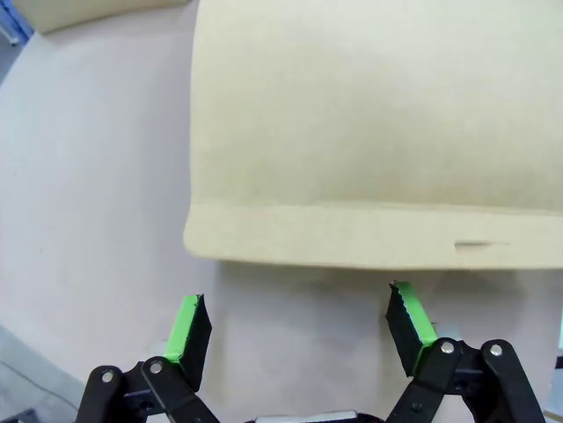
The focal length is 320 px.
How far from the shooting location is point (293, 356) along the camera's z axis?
0.164 meters

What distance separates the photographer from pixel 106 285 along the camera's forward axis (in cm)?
18.5

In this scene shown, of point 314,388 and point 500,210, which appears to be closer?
point 500,210

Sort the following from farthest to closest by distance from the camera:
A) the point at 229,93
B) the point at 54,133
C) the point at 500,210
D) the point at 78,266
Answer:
the point at 54,133 > the point at 78,266 > the point at 229,93 > the point at 500,210

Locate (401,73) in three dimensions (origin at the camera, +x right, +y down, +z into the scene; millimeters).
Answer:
(49, -58, 114)

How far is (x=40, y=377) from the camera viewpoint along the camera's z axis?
0.558ft

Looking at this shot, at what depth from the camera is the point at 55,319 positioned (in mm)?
182

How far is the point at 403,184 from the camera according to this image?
4.47 inches

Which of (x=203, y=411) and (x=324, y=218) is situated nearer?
(x=203, y=411)

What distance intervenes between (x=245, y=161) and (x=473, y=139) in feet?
0.303

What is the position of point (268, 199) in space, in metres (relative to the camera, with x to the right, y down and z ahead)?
(-0.005, -0.006, 0.124)

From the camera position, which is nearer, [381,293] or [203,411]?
[203,411]

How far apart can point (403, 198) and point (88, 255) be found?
0.653 feet

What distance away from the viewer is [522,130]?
103 mm

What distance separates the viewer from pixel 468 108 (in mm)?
108

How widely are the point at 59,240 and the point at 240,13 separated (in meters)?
0.198

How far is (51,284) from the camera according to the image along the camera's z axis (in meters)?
0.190

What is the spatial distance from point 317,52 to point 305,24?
0.054ft

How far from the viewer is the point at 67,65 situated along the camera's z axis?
25.2 centimetres

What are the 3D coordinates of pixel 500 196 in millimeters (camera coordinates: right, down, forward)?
(87, -8, 106)

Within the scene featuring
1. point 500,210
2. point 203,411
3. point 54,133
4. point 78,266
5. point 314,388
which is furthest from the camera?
point 54,133

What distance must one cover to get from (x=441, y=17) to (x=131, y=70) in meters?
0.237

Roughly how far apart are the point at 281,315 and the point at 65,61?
327 millimetres
